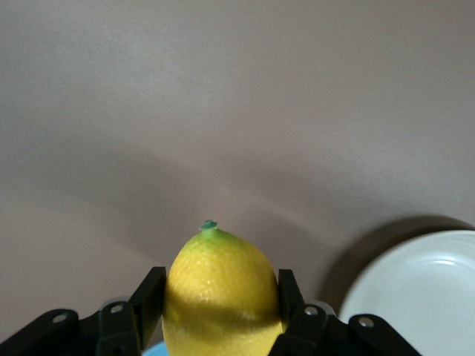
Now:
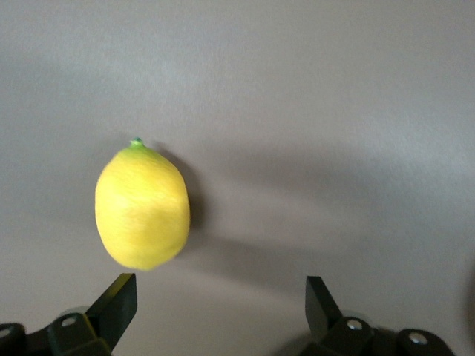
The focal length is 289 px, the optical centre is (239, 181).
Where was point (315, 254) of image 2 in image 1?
[180, 239]
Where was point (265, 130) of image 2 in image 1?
[142, 119]
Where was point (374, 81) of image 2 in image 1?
[244, 91]
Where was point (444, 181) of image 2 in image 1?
[301, 190]
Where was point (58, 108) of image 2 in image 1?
out of view
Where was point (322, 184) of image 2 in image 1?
[190, 176]
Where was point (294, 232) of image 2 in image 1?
[162, 217]
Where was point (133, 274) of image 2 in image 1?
on the gripper
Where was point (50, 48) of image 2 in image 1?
out of view
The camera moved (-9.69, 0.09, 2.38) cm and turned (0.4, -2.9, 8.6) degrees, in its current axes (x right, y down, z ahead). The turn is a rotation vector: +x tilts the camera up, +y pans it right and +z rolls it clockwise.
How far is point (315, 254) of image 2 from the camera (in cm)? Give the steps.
In image 1: (180, 239)
Lens distortion: small
Corrected for the turn = (180, 239) rotated by (-0.4, 2.9, -8.6) degrees = (204, 248)
Parallax in x = 204 - 315 = -111 px
Pixels from centre = 204 - 239 = -35 px
Depth = (focal length * move right - pixels from centre * move ahead) / parallax = (289 * (-9.69) - (-35) * 2.38) / (-111) = (-2800.41 - (-83.3)) / (-111) = -2717.11 / (-111) = 24.5 cm
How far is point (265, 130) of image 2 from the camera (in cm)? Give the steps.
In image 1: (142, 119)
Lens distortion: small
Corrected for the turn = (142, 119) rotated by (-0.4, 2.9, -8.6) degrees = (150, 136)
Parallax in x = 150 - 265 = -115 px
Pixels from centre = 150 - 239 = -89 px
Depth = (focal length * move right - pixels from centre * move ahead) / parallax = (289 * (-9.69) - (-89) * 2.38) / (-115) = (-2800.41 - (-211.82)) / (-115) = -2588.59 / (-115) = 22.5 cm
